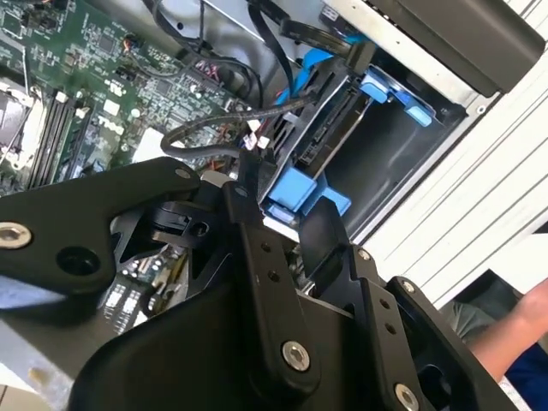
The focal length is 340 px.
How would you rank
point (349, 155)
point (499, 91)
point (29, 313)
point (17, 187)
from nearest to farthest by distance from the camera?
point (29, 313) < point (499, 91) < point (349, 155) < point (17, 187)

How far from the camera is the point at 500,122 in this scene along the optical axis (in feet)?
1.169

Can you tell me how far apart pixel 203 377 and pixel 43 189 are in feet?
0.179

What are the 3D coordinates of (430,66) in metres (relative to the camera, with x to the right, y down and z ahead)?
(0.081, -0.070, 0.172)

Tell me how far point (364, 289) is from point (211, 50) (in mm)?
276

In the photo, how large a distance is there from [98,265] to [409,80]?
0.183 metres

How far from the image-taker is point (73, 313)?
65 mm

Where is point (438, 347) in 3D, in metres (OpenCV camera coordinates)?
(0.048, 0.041, 0.097)

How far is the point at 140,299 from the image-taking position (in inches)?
17.06

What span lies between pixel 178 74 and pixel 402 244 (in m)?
0.335

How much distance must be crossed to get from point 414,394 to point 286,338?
3.1cm

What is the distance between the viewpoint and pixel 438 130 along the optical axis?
205mm

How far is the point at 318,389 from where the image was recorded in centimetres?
6.9

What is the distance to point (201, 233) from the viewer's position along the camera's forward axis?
112 millimetres

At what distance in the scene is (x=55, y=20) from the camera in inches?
11.72

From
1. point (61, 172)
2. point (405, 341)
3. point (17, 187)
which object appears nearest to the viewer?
point (405, 341)

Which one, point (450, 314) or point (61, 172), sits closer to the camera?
point (61, 172)

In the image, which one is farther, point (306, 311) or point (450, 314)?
point (450, 314)

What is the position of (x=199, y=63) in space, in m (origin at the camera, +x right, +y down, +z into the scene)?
(-0.067, -0.128, 0.309)

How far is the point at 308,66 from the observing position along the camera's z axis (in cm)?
19.4

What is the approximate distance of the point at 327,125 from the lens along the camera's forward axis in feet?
0.680

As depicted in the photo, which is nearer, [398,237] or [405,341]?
[405,341]

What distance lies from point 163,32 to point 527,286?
2.393 feet
